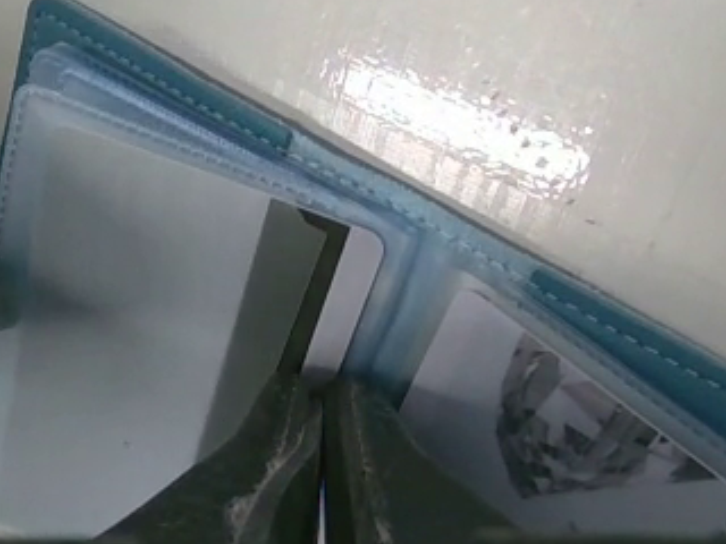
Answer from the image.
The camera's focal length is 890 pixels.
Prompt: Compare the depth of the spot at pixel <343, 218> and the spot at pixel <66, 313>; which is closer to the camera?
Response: the spot at pixel <343, 218>

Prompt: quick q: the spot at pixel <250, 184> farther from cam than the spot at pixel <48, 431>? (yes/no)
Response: no

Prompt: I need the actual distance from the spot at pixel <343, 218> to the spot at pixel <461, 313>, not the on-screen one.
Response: about 23 millimeters

